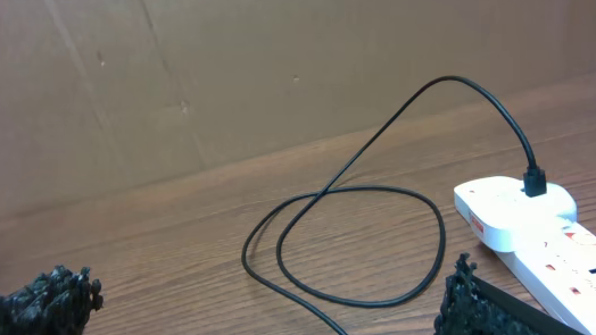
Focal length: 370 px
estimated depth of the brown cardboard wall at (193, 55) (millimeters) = 565
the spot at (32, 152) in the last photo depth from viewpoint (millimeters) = 617
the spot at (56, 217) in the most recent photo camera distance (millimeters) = 622
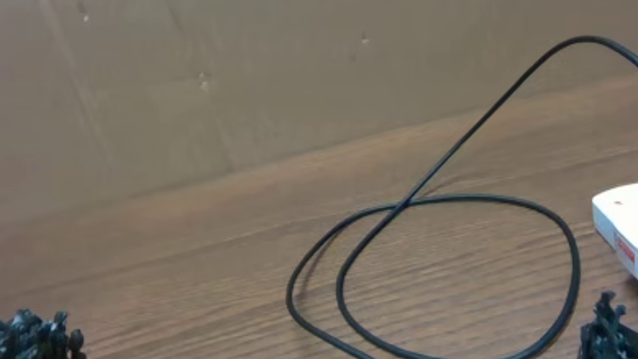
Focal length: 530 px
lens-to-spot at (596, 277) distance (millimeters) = 340
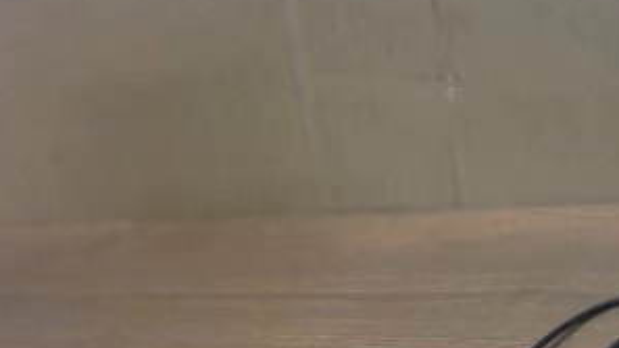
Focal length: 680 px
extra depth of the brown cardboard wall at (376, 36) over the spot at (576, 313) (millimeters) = 194
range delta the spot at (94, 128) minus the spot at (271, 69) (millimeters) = 114
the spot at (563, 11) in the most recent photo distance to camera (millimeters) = 552
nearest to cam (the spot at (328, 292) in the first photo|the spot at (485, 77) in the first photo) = spot at (328, 292) in the first photo
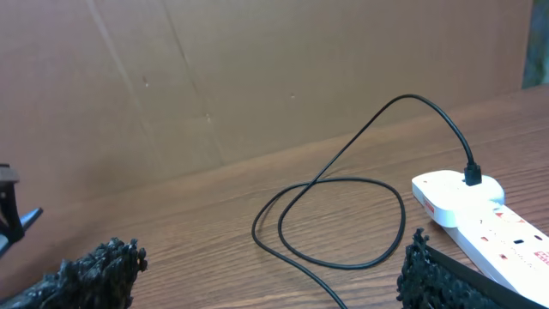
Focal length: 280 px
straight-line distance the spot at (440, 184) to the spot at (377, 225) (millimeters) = 92
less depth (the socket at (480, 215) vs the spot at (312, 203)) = socket at (480, 215)
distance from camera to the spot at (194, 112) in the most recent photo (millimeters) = 613
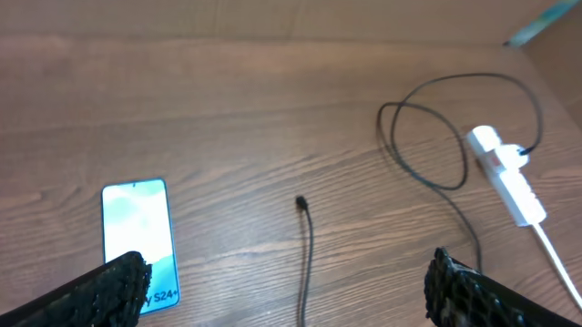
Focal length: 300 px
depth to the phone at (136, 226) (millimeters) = 356
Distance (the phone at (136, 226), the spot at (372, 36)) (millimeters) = 592
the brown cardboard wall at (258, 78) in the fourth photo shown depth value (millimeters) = 581
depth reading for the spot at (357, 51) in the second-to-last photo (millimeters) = 555
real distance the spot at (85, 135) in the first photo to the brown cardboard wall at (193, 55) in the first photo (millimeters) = 243
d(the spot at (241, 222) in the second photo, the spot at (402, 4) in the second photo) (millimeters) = 288
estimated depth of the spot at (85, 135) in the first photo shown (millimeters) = 611
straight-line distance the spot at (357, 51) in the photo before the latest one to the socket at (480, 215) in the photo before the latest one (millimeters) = 384
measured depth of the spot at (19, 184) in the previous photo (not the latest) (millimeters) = 690
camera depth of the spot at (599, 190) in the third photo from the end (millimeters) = 585
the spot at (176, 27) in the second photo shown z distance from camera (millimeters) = 586
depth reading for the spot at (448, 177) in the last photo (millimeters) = 555
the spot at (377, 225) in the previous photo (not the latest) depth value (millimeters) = 348
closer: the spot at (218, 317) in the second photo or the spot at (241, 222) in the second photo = spot at (218, 317) in the second photo
